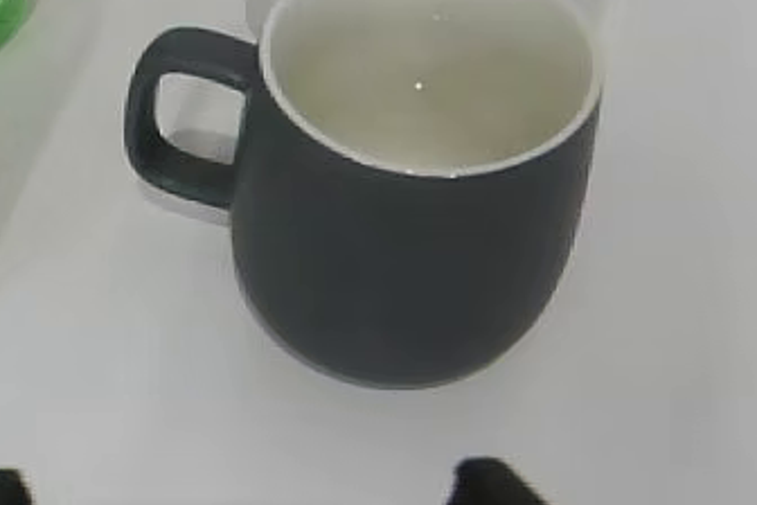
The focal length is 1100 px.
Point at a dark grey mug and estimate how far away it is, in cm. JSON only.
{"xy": [404, 181], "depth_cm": 22.1}
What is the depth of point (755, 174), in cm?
32.4
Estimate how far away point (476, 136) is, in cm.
27.7
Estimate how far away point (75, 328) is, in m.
0.29
